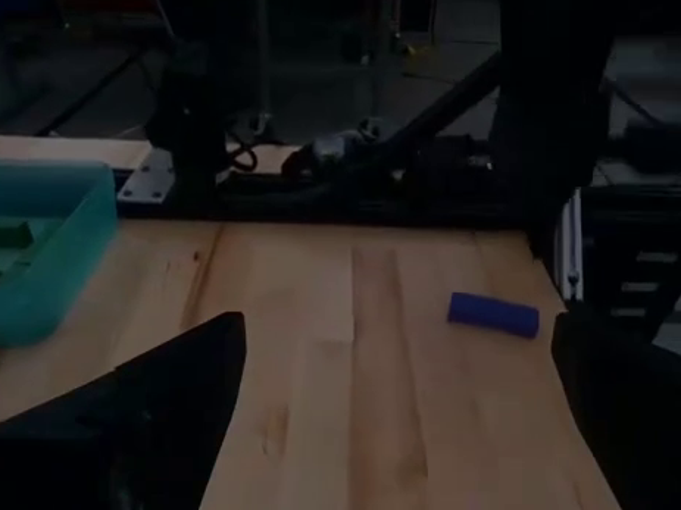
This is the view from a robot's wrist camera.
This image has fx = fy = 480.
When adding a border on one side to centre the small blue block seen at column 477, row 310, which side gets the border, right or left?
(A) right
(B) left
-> (A) right
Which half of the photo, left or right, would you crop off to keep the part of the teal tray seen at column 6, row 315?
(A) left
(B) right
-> (B) right
